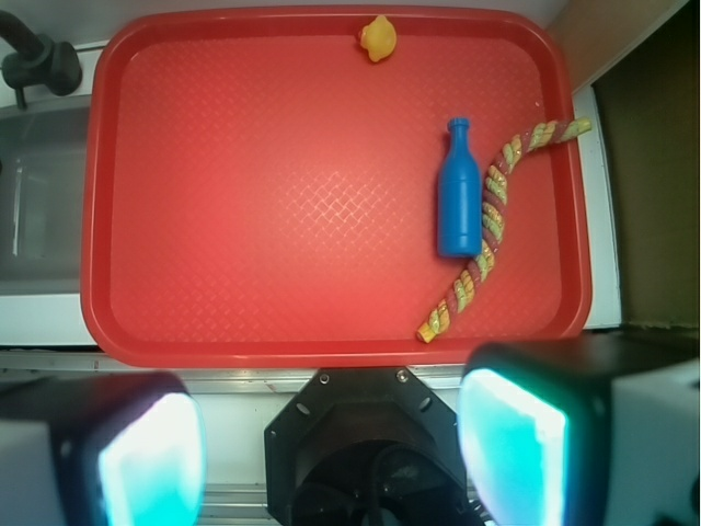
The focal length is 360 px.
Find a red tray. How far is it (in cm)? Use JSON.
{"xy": [274, 197], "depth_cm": 29.2}
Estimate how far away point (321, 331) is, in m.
0.283
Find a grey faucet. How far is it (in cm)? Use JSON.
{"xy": [38, 60], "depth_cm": 26.9}
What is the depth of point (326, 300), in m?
0.285
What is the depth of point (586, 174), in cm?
29.9
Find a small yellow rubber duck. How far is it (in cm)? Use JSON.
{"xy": [378, 37], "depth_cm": 29.0}
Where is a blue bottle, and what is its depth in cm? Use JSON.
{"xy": [459, 191], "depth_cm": 26.6}
